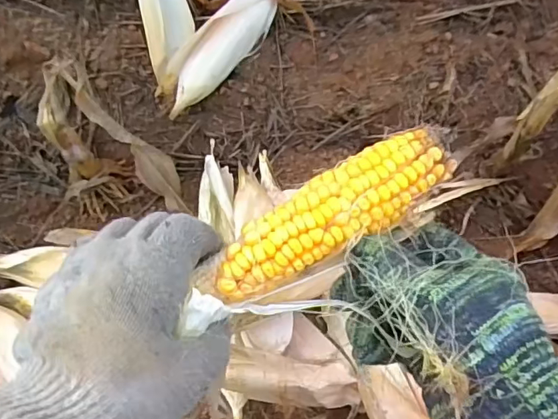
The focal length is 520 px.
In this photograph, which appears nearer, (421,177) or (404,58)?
(421,177)

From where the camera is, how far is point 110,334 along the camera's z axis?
0.743 feet

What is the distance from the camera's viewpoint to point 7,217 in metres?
0.789

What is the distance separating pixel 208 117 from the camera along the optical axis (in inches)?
33.99

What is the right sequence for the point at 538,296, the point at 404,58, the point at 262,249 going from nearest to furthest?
1. the point at 262,249
2. the point at 538,296
3. the point at 404,58

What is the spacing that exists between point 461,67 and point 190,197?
1.601ft

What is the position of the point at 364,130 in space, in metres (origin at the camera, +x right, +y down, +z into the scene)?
(0.137, -0.126, 0.832)

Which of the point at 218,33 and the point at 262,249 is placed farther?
the point at 218,33

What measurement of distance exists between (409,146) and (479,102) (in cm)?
65.6

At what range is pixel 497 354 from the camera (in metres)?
0.224

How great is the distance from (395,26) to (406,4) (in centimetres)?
4.9

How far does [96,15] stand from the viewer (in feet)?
3.010

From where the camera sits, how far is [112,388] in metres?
0.220

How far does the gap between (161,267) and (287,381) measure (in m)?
0.362

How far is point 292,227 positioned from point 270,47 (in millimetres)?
690

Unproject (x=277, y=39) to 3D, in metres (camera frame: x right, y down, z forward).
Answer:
(-0.002, -0.291, 0.901)

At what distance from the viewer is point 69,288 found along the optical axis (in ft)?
0.820

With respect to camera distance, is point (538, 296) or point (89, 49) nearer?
point (538, 296)

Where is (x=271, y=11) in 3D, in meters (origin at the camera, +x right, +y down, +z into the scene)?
(-0.013, -0.328, 0.878)

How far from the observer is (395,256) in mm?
265

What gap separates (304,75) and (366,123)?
140mm

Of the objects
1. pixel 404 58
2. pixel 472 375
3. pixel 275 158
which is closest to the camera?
pixel 472 375

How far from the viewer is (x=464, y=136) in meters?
0.809
